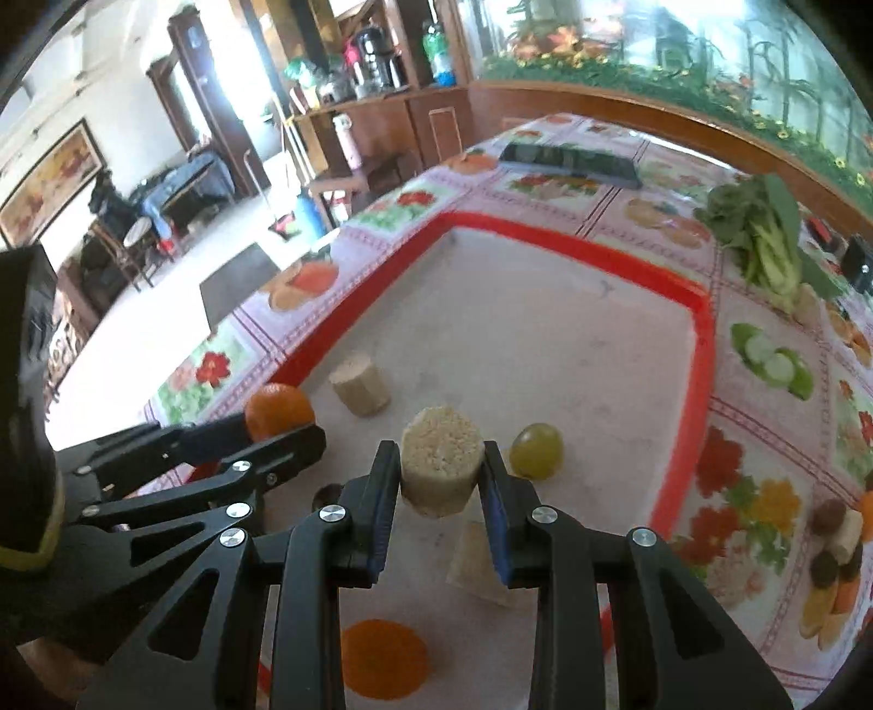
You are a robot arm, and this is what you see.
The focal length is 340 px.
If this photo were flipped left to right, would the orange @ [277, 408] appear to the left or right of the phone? Right.
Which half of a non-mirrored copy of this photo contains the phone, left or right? Right.
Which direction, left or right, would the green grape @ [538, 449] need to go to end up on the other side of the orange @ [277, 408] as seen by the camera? Left.
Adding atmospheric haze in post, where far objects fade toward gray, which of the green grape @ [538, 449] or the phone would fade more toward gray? The phone.
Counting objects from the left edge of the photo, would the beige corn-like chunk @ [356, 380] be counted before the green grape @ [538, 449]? Yes.
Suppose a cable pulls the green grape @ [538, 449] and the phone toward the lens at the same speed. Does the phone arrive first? No.
